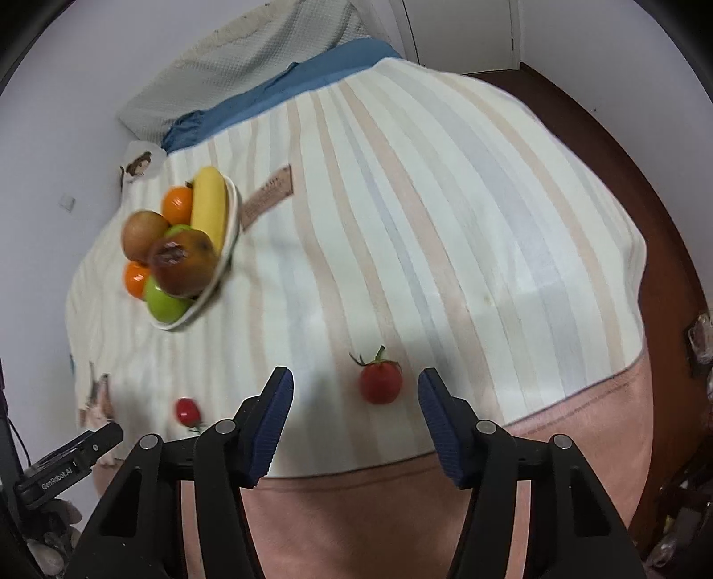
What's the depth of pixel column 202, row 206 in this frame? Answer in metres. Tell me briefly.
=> The distance between the lens and pixel column 202, row 206 is 0.247 metres.
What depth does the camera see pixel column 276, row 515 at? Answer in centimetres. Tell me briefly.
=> Along the camera's viewing axis, pixel column 276, row 515 is 15.7 centimetres out.
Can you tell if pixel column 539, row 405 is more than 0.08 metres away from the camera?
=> Yes.
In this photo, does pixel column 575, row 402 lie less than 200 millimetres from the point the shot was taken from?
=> Yes.
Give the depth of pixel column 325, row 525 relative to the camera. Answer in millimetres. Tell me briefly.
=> From where the picture was taken, pixel column 325, row 525 is about 143 millimetres away.
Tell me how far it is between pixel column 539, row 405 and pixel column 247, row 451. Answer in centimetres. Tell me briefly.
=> The straight-line distance between pixel column 539, row 405 and pixel column 247, row 451 is 15.3 centimetres.
